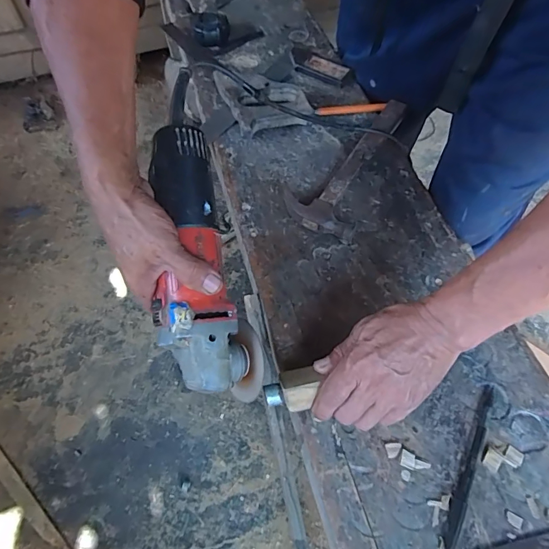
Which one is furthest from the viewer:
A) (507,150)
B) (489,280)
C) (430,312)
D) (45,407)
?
(45,407)

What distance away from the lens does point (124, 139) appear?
0.331 m

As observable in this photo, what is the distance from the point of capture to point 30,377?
880 mm

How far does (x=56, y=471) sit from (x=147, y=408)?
205mm

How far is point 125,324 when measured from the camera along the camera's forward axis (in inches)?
37.41

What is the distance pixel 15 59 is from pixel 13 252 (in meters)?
0.576

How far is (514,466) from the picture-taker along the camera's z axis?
38.1 cm

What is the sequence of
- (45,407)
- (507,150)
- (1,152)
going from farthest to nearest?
(1,152), (45,407), (507,150)

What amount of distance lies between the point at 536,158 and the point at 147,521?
0.829 meters

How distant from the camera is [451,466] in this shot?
0.380 metres

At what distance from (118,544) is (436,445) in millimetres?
642

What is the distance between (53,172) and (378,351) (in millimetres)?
1176

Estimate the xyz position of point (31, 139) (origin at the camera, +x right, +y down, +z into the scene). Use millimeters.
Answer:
(-737, -409, 1204)

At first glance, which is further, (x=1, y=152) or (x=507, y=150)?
(x=1, y=152)

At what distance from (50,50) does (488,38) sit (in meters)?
0.392

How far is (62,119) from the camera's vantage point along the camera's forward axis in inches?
47.99

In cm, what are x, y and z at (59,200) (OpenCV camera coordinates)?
(-61.3, -21.1, 113.5)

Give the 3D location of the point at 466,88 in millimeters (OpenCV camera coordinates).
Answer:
(210, -204, 463)

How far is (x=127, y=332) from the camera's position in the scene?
3.079 ft

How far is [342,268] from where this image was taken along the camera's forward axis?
492 millimetres

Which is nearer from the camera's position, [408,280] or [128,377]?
[408,280]

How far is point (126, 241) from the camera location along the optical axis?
1.075ft

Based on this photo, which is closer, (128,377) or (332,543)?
(332,543)
